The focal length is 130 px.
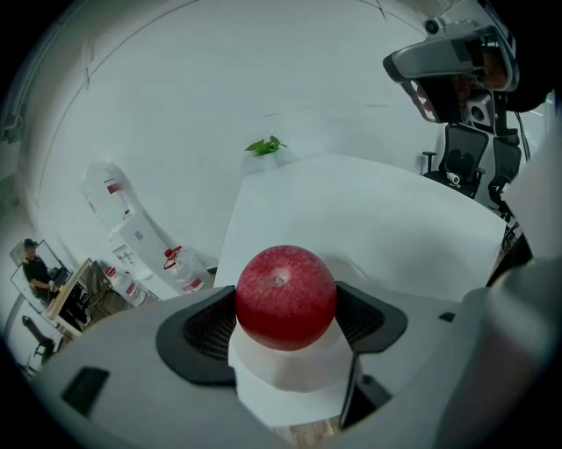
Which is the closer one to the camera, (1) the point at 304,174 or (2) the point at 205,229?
(1) the point at 304,174

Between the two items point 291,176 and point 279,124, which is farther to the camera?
point 279,124

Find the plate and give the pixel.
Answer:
(294,387)

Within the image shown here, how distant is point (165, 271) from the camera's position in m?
0.754

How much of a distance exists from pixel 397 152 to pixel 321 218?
4.141 ft

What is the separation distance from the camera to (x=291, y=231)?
26.5cm

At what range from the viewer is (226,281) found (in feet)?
0.683

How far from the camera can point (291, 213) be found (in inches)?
12.40

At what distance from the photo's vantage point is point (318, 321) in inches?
2.38

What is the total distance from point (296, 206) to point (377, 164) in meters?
0.435

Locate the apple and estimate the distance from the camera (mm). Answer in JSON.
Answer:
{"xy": [285, 297], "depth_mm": 61}

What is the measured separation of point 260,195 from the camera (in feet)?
1.455

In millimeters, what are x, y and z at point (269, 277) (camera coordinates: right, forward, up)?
(-7, 69, -30)

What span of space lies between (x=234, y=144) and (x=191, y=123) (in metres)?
0.292

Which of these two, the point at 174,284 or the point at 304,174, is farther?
the point at 174,284

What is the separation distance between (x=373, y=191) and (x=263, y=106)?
2.436ft

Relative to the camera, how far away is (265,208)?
0.362 meters

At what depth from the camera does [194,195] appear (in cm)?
80.2

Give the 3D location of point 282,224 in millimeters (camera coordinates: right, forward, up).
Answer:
(0, 289, -5)
